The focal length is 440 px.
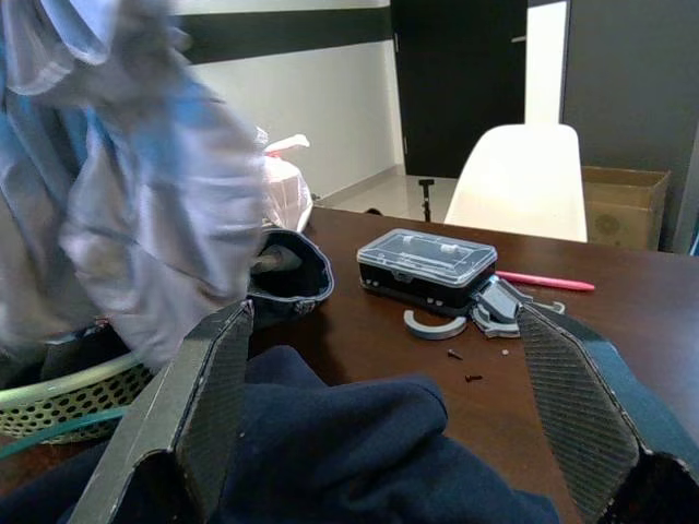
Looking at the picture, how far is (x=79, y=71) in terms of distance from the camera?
0.705 feet

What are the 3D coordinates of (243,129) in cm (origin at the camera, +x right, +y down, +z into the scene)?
(-6.1, -7.3, 25.5)

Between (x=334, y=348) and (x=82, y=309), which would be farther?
(x=334, y=348)

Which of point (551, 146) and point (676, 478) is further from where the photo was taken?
point (551, 146)

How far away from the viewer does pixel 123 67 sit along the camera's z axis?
22.2 cm

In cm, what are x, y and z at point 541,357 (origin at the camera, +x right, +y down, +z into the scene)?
(4.3, 2.3, 10.0)

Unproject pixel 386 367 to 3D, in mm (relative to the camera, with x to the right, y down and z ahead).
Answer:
(33, 98, 395)

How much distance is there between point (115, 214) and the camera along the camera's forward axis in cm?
25.9

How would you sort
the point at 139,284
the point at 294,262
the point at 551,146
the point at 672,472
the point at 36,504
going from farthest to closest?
the point at 551,146
the point at 294,262
the point at 139,284
the point at 36,504
the point at 672,472

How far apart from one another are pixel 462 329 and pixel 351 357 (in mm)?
109

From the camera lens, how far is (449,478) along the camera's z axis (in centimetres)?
19.0

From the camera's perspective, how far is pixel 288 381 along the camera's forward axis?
0.883 ft

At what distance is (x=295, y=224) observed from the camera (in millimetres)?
716

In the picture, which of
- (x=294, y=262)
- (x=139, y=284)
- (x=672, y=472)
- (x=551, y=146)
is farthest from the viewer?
(x=551, y=146)

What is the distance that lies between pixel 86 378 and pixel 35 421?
0.177ft

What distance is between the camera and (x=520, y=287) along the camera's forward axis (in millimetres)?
477

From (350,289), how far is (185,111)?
0.324 m

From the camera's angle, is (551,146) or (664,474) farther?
(551,146)

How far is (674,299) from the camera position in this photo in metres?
0.420

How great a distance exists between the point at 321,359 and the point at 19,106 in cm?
29.4

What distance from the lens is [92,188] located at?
0.250 m

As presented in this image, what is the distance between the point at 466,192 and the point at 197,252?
93.3 centimetres

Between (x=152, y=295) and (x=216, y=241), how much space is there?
56mm
